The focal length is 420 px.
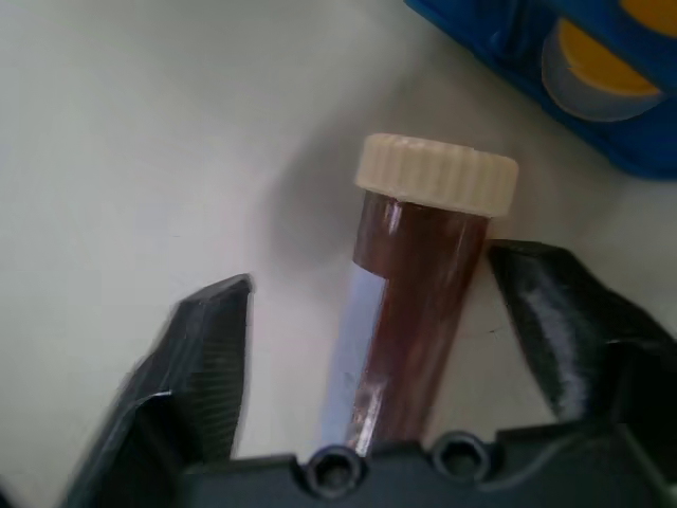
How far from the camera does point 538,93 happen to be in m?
0.09

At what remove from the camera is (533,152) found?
97 mm

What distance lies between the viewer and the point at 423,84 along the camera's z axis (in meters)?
0.10

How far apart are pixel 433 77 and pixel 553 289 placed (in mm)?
59

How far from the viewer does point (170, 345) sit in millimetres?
70

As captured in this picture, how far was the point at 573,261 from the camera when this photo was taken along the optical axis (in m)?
0.08

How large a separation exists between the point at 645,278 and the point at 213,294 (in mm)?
96

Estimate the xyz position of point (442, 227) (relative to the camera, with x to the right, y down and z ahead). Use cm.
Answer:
(2.2, -0.5, 8.4)

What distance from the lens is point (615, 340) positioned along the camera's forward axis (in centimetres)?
6.2

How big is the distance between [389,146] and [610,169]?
0.173 feet

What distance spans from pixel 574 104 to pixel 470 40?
0.089 feet

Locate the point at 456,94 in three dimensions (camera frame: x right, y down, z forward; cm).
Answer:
(3.0, -3.9, 10.1)

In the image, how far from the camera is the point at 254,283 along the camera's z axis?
12.0 cm

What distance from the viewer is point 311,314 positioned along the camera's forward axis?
11.5 centimetres

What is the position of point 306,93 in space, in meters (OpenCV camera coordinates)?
(-0.007, -0.043, 0.112)

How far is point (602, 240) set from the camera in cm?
9.4

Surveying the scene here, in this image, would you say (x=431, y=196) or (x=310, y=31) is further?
(x=310, y=31)

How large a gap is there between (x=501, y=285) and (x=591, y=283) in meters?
0.02

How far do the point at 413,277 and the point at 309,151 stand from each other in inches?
1.88
